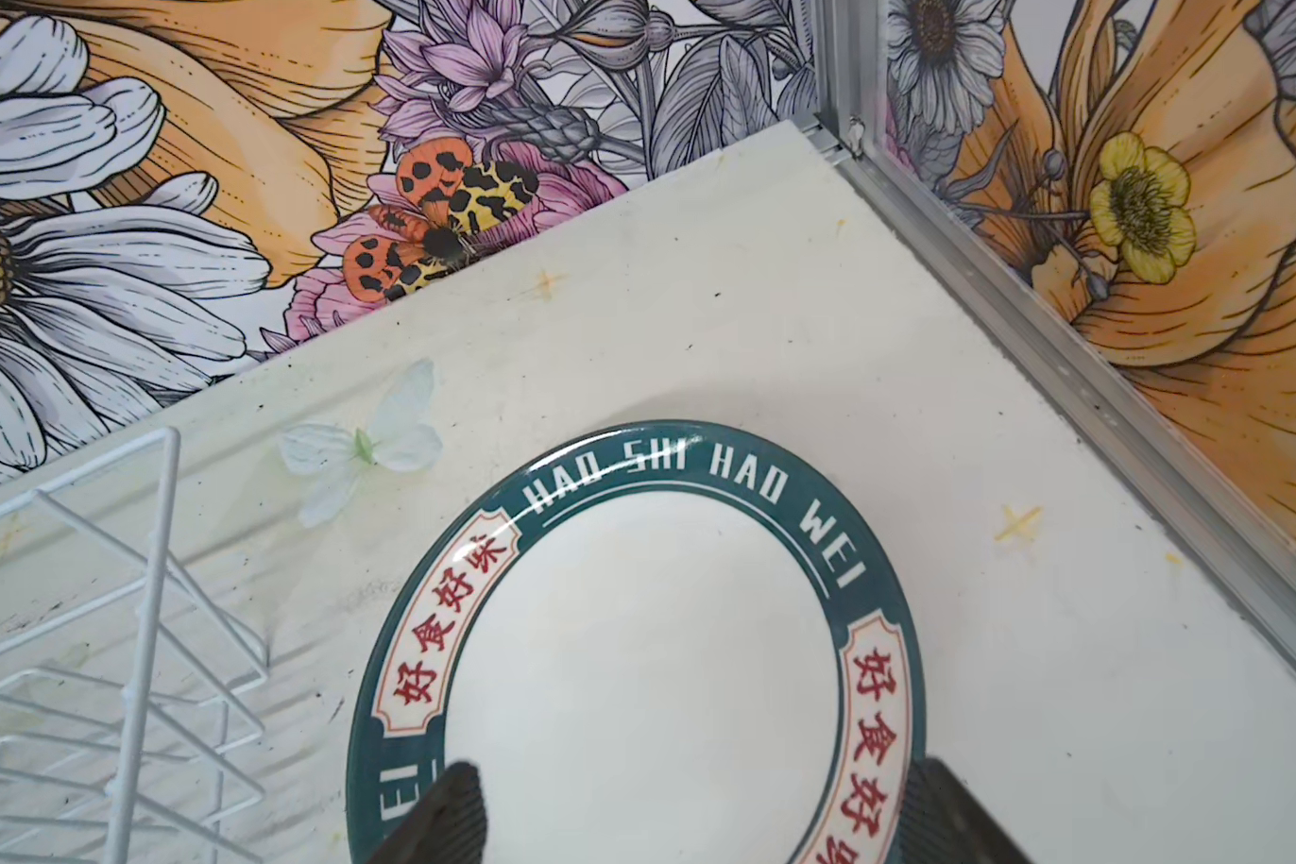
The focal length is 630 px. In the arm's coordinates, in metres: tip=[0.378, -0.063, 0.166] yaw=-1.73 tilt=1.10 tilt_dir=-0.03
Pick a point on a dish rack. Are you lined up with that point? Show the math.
Dish rack: at (25, 794)
Going straight down, the gripper lands at: (781, 853)
Error right in the image ≈ -0.367 m
Error up in the image ≈ 0.030 m
Image right, in the arm's axes = (cos(yaw), sin(yaw)) = (cos(-1.73), sin(-1.73)) = (-0.159, -0.987)
Image up, in the arm's axes = (-sin(yaw), cos(yaw)) = (0.987, -0.159)
Move = error right × image right + error up × image up = -0.367 × (-0.159, -0.987) + 0.030 × (0.987, -0.159) = (0.088, 0.357) m
New position = tip + move = (0.378, -0.063) + (0.088, 0.357) = (0.466, 0.294) m
Distance to move = √(0.088² + 0.357²) = 0.368 m
Lined up (within 0.02 m)? 0.368 ≥ 0.02, so no
